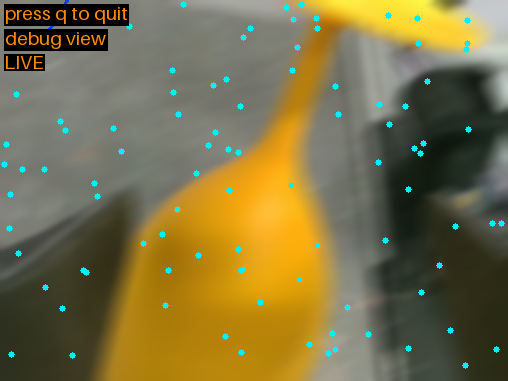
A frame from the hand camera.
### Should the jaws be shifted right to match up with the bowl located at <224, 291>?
no

